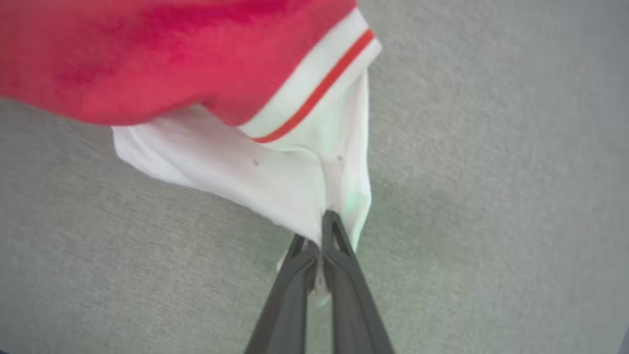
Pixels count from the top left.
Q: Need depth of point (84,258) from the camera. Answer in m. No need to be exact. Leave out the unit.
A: 0.14
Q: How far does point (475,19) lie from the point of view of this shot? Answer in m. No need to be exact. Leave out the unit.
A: 0.17
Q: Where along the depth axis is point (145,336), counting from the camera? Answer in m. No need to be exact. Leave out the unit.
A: 0.15
